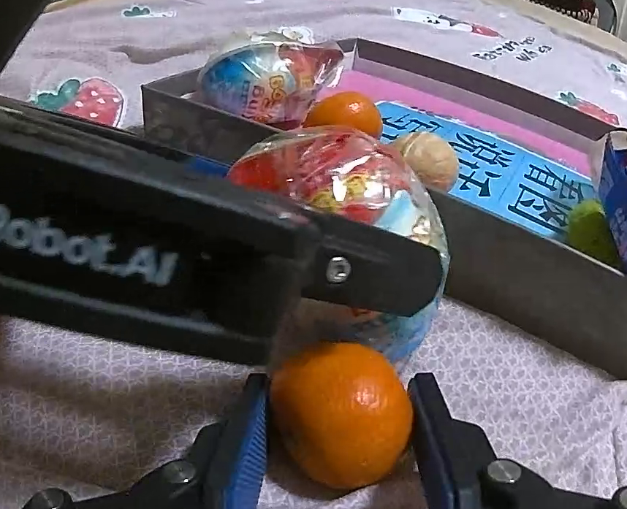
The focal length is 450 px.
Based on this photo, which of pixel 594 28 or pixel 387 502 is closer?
pixel 387 502

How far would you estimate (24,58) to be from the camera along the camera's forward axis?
306 mm

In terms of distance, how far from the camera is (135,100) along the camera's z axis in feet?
0.859

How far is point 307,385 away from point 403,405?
0.023 m

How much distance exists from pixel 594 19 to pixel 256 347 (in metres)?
2.537

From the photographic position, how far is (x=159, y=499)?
6.9 centimetres

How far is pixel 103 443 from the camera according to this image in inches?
4.04

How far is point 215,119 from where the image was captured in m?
0.182

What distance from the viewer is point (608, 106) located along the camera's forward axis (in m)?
0.424

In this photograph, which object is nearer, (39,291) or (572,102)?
(39,291)

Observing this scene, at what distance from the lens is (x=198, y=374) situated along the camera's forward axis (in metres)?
0.126

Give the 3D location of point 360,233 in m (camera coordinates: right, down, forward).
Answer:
(0.010, -0.004, 0.094)

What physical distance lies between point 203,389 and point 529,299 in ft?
0.358

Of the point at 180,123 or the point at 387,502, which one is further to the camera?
the point at 180,123

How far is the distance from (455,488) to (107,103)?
0.270 m

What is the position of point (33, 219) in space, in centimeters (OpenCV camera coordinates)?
(-3.0, -0.4, 4.1)

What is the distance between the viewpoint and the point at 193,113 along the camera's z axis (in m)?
0.188

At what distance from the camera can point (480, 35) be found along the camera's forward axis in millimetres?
551

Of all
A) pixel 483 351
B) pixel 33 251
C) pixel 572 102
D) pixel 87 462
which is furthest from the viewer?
pixel 572 102

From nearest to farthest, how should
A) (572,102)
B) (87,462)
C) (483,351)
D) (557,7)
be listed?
(87,462)
(483,351)
(572,102)
(557,7)

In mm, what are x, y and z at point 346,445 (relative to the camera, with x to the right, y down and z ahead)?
(7, 42, 93)

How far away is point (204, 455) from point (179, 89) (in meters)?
0.199

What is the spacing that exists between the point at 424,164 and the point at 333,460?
0.121 m
